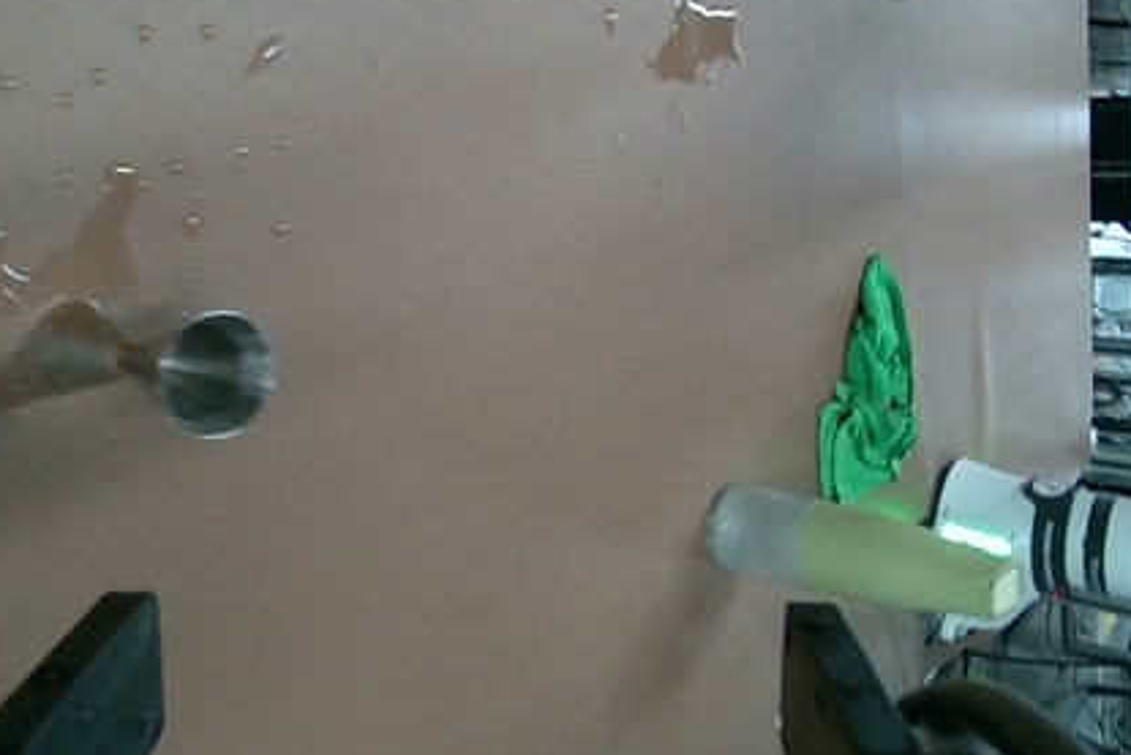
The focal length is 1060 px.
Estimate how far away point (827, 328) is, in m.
1.033
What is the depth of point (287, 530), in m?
0.564
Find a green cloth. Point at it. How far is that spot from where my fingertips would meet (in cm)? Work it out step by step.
Where the fingertips would meet: at (473, 653), depth ≈ 16.4 cm
Green cloth: at (868, 432), depth ≈ 106.6 cm
Ahead = object depth − fingertip depth = 106.6 − 16.4 = 90.2 cm
Right of the fingertips ≈ 34.2 cm
Down from the fingertips ≈ 11.7 cm
Straight-line distance = √(ahead² + right² + down²) = √(90.2² + 34.2² + 11.7²) = 97.2 cm
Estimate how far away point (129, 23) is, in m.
0.484
